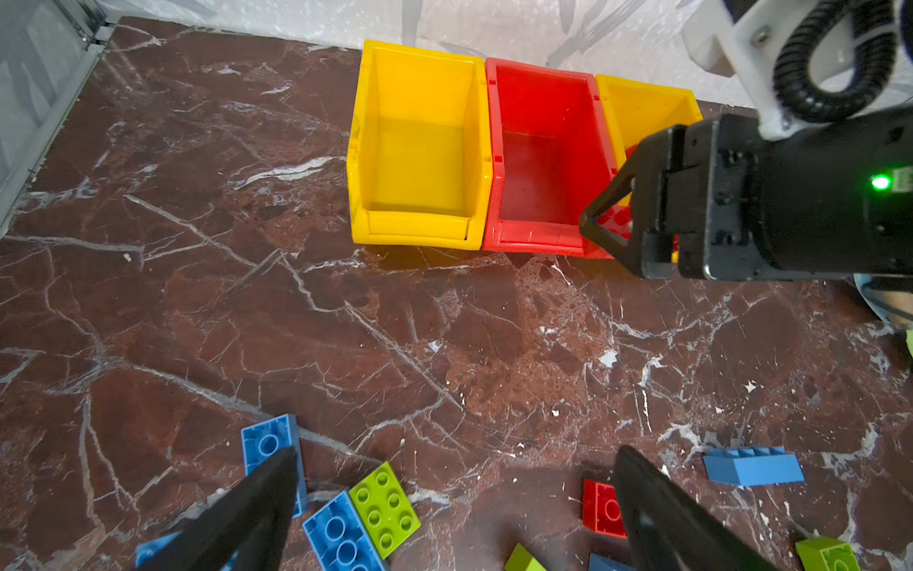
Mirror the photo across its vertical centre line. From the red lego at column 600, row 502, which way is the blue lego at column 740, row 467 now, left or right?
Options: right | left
left
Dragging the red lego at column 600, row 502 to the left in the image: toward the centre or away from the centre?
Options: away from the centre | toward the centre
toward the centre
